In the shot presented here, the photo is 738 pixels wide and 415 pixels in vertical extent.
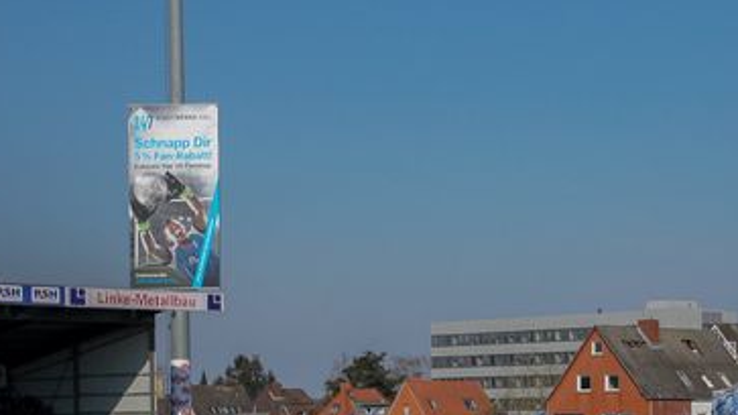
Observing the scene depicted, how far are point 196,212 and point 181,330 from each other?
7.72 metres

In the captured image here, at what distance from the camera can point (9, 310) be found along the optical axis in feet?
229

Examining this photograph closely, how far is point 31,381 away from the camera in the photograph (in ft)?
261

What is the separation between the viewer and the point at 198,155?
2456 inches

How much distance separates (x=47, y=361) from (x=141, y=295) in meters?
9.86

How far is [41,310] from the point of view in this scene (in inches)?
2794

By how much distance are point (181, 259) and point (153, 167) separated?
336cm

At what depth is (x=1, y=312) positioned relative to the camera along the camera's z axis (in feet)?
229

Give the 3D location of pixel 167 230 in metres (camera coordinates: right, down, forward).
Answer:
(-7.04, 0.81, 62.69)

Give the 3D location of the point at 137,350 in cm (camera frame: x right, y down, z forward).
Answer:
(-976, 604, 7558)

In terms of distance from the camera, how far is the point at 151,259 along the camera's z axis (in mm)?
62663

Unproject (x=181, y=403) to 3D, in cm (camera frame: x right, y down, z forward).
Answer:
(-719, 755, 6901)

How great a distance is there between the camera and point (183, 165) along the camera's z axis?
62.3m

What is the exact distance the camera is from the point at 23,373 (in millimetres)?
79740

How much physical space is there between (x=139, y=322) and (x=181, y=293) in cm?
764

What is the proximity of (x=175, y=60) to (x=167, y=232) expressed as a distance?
23.1ft

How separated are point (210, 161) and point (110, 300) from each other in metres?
10.8

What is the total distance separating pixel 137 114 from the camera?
6280cm
